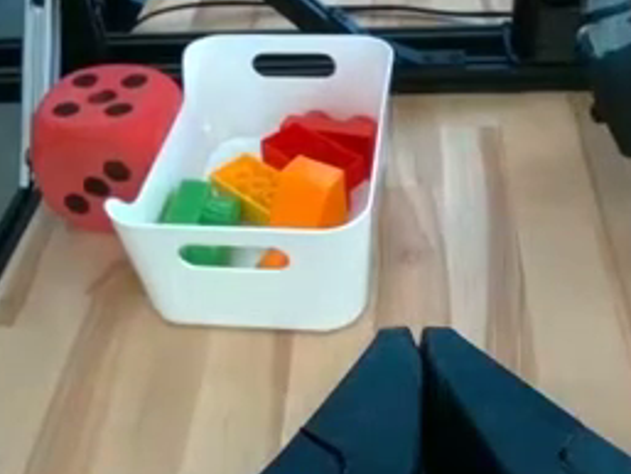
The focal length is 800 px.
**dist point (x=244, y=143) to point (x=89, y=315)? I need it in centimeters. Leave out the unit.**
17.2

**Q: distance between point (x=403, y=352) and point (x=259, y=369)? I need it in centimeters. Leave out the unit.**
33.8

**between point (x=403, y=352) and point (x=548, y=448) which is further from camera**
point (x=403, y=352)

